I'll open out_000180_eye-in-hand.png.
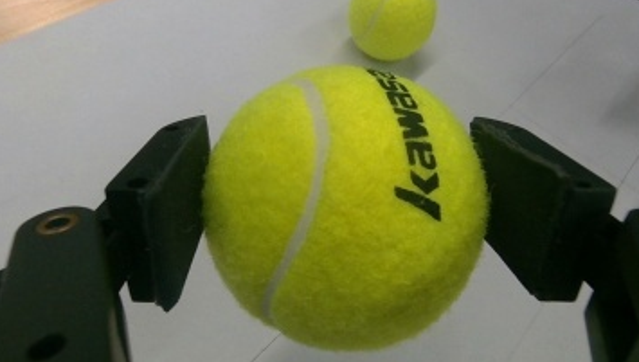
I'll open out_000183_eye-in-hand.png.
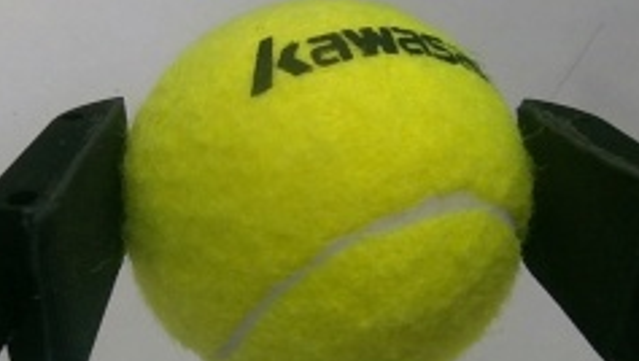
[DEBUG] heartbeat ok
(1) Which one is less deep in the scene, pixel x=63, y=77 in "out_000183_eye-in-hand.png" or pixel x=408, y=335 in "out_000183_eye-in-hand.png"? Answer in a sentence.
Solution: Pixel x=408, y=335 in "out_000183_eye-in-hand.png" is closer to the camera.
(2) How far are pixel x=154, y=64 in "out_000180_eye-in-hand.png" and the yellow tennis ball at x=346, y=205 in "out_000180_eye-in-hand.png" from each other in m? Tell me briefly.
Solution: ~0.28 m
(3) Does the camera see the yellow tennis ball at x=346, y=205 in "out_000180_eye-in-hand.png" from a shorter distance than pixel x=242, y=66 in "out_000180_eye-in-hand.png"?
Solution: Yes
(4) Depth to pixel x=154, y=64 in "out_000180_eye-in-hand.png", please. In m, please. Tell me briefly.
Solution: Looks like 0.29 m.
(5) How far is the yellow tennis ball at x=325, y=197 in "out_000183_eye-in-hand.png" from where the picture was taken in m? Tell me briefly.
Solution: 0.06 m.
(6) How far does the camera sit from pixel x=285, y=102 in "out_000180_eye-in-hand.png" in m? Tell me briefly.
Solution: About 0.07 m.
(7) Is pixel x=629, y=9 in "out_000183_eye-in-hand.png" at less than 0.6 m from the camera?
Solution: Yes
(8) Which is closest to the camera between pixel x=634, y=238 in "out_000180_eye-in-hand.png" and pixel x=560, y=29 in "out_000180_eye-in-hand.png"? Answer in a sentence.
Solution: Pixel x=634, y=238 in "out_000180_eye-in-hand.png" is in front.
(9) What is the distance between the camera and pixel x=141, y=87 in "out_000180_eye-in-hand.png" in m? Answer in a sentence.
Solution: Pixel x=141, y=87 in "out_000180_eye-in-hand.png" sits about 0.28 m away.
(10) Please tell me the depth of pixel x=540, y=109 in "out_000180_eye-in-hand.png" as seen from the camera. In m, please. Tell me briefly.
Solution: Estimated at 0.31 m.
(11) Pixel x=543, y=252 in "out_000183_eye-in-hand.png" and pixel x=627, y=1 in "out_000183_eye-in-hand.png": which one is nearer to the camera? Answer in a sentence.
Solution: Pixel x=543, y=252 in "out_000183_eye-in-hand.png" is closer.
